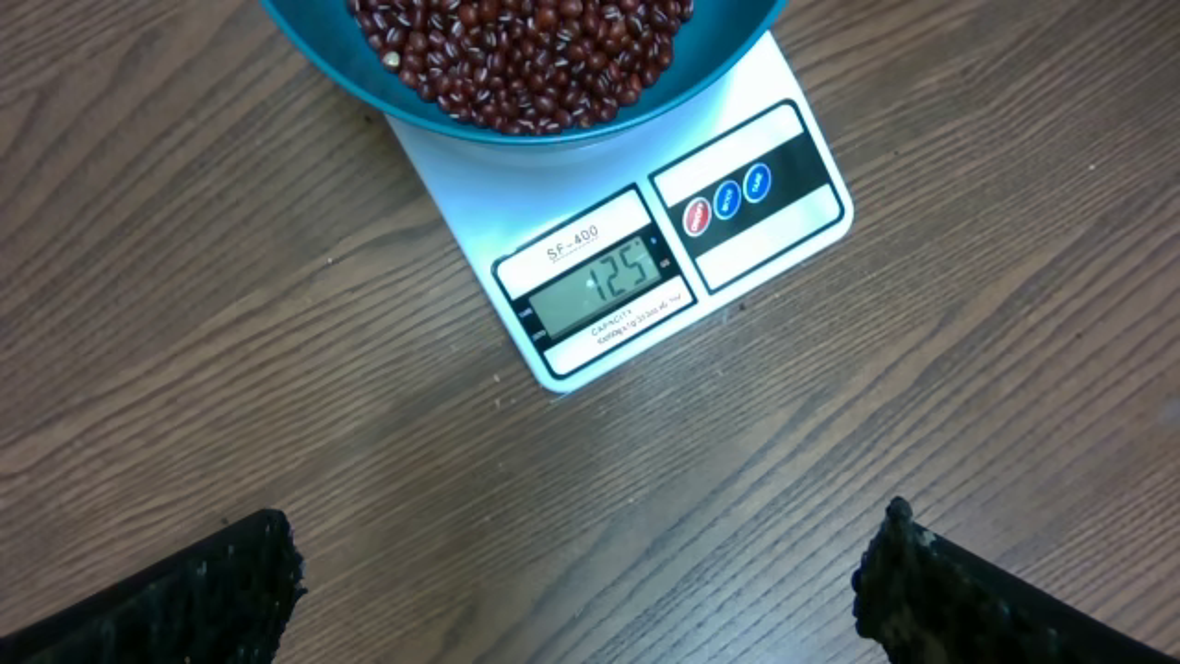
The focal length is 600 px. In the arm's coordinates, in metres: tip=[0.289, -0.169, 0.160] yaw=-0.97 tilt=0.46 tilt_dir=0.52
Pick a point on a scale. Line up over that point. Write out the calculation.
Scale: at (624, 229)
Where the gripper would land: (573, 414)
Error right in the picture ≈ 0.020 m
Error up in the picture ≈ 0.076 m
Picture right, in the arm's axes = (cos(yaw), sin(yaw)) = (cos(-0.97), sin(-0.97)) = (0.565, -0.825)
Picture up, in the arm's axes = (-sin(yaw), cos(yaw)) = (0.825, 0.565)
Move = error right × picture right + error up × picture up = 0.020 × (0.565, -0.825) + 0.076 × (0.825, 0.565) = (0.074, 0.026) m
Goal = tip + move = (0.289, -0.169) + (0.074, 0.026) = (0.363, -0.143) m
Distance to move = √(0.074² + 0.026²) = 0.078 m
Lined up before the move (within 0.02 m)? 0.078 ≥ 0.02, so no
